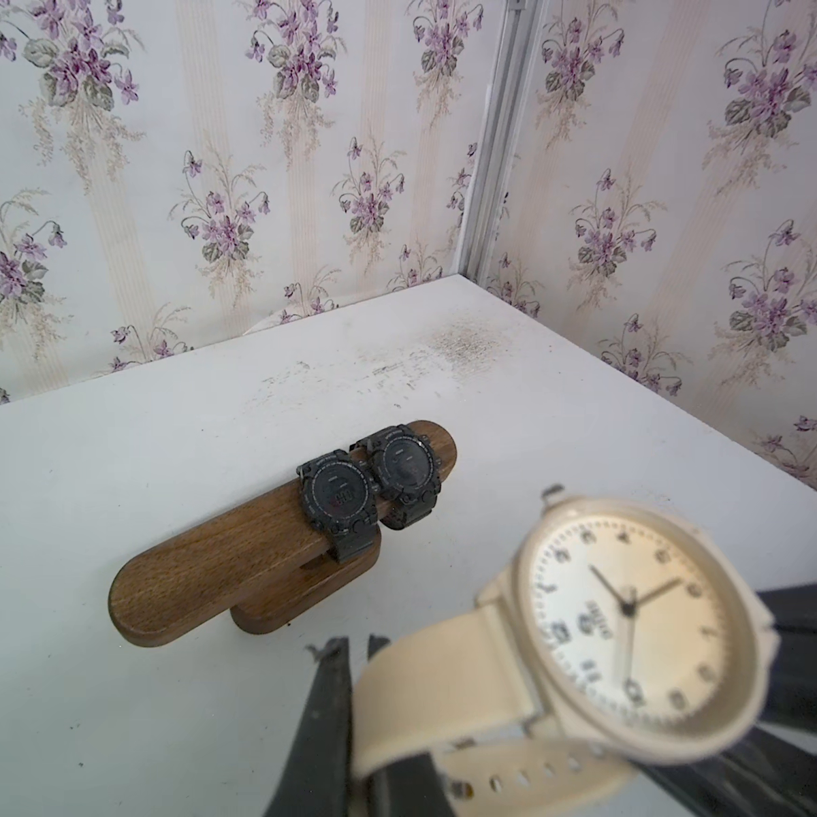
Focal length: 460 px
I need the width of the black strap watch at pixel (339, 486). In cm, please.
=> about 5.0 cm
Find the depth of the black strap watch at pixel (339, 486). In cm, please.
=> about 30.5 cm
